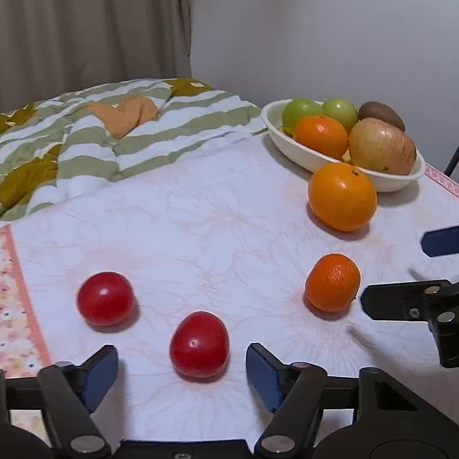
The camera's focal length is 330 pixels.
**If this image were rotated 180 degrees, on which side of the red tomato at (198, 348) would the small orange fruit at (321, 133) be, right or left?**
left

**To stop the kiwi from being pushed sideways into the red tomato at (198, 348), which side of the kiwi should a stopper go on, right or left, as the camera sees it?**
left

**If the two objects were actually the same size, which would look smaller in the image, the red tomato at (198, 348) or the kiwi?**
the kiwi

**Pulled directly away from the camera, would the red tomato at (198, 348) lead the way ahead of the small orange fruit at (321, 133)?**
no

